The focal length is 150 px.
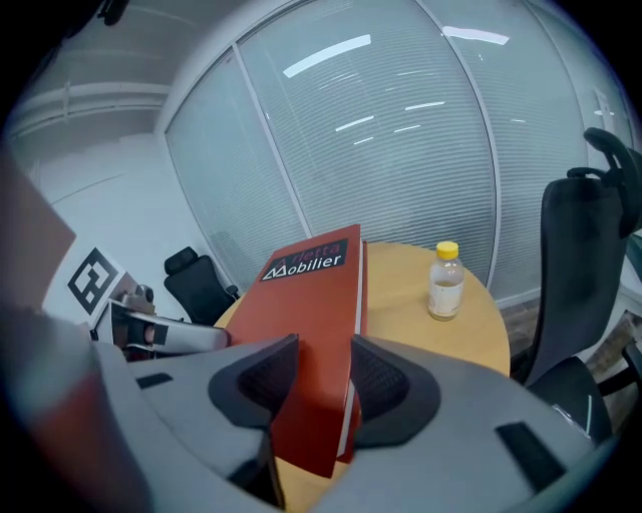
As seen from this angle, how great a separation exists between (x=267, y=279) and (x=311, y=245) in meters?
0.072

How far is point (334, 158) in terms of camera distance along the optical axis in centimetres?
69.3

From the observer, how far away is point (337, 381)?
89 millimetres

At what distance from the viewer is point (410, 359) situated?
0.063m

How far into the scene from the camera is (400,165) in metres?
0.615

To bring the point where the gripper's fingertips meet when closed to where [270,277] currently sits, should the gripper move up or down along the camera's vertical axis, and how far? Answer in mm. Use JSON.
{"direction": "up", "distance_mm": 29}

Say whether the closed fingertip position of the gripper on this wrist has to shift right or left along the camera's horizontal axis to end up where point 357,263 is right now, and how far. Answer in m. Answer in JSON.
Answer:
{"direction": "right", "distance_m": 0.040}

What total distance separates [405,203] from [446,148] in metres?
0.348

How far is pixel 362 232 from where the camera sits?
0.840 metres

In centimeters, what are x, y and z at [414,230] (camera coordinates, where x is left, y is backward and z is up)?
(-49.5, -73.7, 14.8)

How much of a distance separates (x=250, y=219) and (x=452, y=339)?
1200 millimetres

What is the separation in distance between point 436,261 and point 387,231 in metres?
0.572

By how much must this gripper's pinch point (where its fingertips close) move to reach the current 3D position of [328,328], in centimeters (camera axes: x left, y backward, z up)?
(-1.1, -0.8, -0.3)

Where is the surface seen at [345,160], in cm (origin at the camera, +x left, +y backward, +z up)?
(-11.3, -68.2, 49.5)

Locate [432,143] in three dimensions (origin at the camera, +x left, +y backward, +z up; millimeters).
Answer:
(-512, -510, 537)

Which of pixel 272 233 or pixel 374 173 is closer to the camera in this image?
pixel 374 173

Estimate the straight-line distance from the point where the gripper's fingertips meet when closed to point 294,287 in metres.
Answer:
0.056

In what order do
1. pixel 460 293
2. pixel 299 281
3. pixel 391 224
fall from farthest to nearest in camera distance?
pixel 391 224 → pixel 460 293 → pixel 299 281

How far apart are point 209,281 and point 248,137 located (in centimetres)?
125.2

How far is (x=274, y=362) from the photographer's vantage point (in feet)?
0.248

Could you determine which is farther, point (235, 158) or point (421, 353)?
point (235, 158)

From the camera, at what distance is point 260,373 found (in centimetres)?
6.3

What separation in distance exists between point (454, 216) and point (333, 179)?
2.223 feet

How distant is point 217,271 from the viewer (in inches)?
52.72

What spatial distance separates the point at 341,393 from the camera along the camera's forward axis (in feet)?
0.268

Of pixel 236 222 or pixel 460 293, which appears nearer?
pixel 460 293

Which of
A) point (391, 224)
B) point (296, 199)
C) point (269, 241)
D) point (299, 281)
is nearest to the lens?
point (299, 281)
